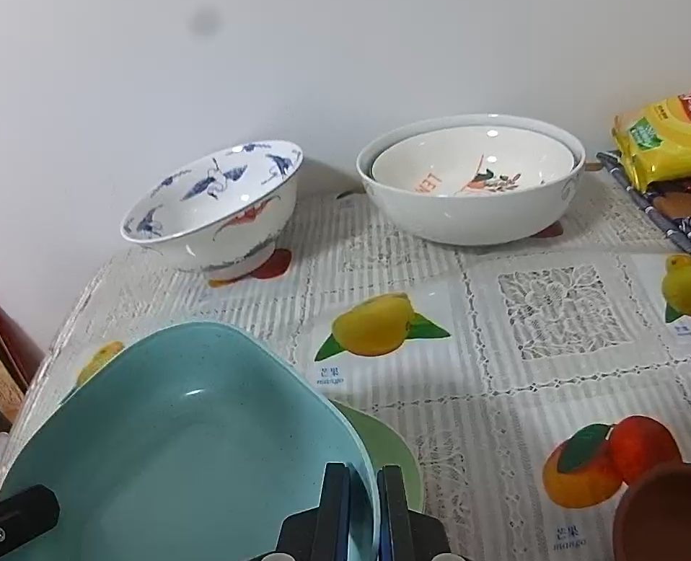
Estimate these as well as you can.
How far away does the surface at (673,442) sit from the point where this was shot?
a. 7 inches
b. 11 inches
a.

Is it the case that the surface at (298,160) is closer to the camera than the surface at (174,523)?
a. No
b. Yes
a.

Distance of the surface at (378,160) relative to the surface at (174,523)?
a. 14 inches
b. 7 inches
a.

what's the real distance the surface at (298,160) to the surface at (529,52)
a. 22 inches
b. 11 inches
b.

